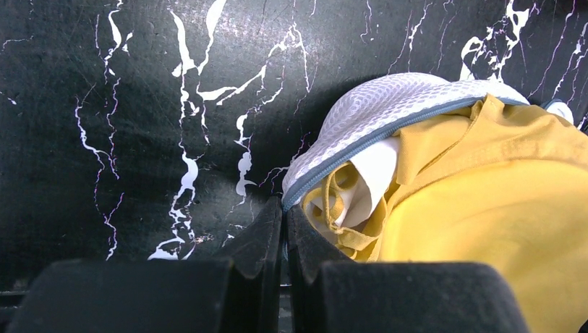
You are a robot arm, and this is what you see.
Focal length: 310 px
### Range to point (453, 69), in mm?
241 mm

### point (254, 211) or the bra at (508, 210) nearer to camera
the bra at (508, 210)

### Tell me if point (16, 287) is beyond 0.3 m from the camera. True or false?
false

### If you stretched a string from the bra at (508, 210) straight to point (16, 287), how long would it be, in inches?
10.6 in

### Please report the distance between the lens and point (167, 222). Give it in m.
0.189 m

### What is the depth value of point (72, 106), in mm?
153 mm

